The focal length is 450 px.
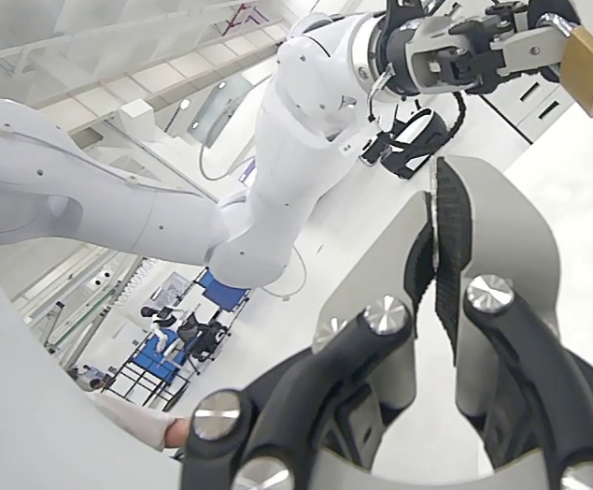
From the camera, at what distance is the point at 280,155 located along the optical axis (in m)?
0.46

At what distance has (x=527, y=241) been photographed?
0.09 meters

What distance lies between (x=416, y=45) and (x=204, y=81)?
19.294 ft

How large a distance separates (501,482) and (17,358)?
382 mm

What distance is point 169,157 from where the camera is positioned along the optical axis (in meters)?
5.45

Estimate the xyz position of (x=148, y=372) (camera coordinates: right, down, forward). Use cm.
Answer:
(-152.6, 133.1, 533.5)

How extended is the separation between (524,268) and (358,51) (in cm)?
29.6

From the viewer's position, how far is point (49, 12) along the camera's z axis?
4013mm

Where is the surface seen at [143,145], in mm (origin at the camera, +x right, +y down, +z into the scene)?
(-1677, -1127, 5363)

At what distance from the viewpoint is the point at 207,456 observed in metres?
0.08

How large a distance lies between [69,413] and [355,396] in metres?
0.35

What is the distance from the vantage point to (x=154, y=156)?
5.41 m

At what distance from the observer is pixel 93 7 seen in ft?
14.29

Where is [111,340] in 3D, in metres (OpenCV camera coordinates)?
(-1.967, 1.021, 5.529)

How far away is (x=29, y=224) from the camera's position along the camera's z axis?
532mm

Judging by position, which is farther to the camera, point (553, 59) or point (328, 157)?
point (328, 157)

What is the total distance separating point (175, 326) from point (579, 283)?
17.346 feet

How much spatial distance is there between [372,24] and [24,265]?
5.89 metres

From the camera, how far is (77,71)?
15.782ft
